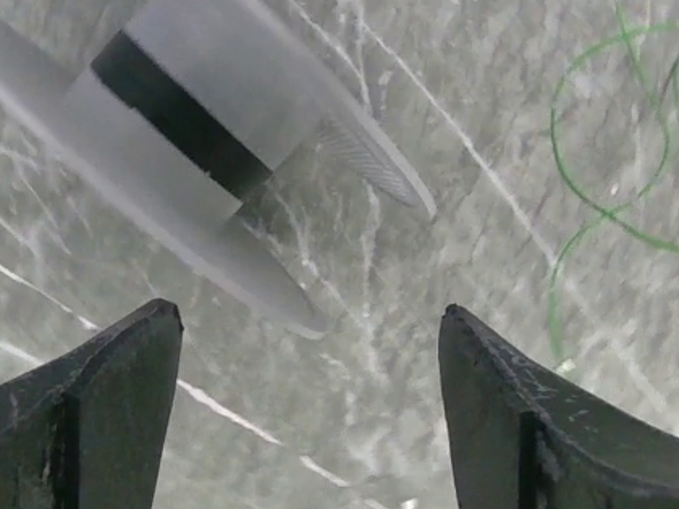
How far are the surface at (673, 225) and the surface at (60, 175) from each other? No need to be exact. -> 13 in
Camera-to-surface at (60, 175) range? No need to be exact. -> Its depth is about 15 in.
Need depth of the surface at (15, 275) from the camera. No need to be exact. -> 15 in.
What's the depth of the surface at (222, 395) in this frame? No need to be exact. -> It's about 15 in away.
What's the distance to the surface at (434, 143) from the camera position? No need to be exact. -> Maybe 15 in.
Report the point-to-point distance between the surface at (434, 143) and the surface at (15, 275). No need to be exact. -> Looks like 10 in.
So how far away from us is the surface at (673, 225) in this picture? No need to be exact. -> Roughly 15 in from the viewpoint.
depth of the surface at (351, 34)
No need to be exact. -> Approximately 15 in.
